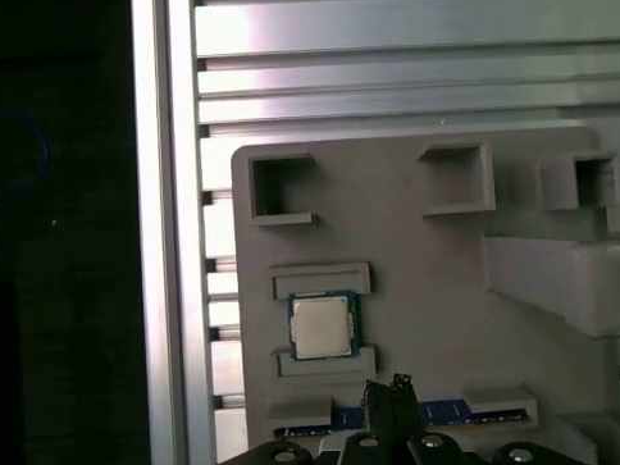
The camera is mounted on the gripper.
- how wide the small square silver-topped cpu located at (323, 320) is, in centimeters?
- 3.5 cm
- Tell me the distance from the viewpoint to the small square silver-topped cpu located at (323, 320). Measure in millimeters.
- 278 mm
